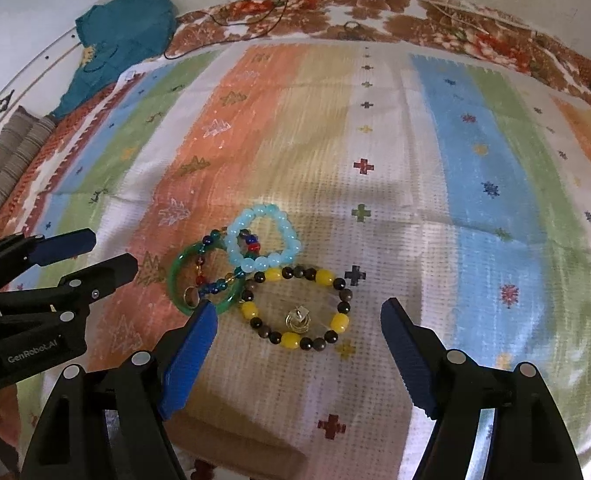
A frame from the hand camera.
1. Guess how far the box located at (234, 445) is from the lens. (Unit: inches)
6.0in
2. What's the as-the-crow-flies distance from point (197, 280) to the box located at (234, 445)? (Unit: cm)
14.2cm
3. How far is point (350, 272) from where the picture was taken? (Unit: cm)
20.4cm
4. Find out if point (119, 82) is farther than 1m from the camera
no
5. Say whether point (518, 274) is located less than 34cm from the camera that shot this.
yes
